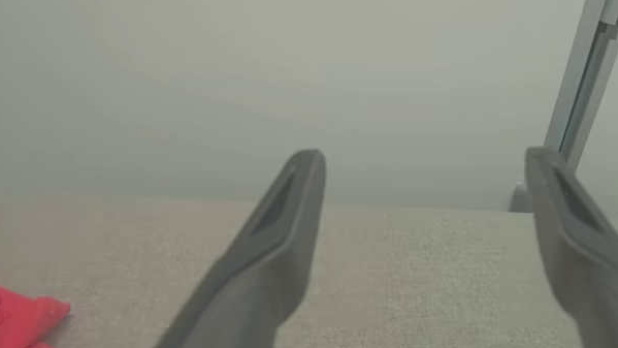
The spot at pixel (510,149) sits 681 mm from the camera.
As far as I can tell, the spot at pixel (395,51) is 613 mm from the camera.
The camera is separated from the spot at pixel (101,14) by 605 mm.
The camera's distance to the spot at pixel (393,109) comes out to 654 mm.
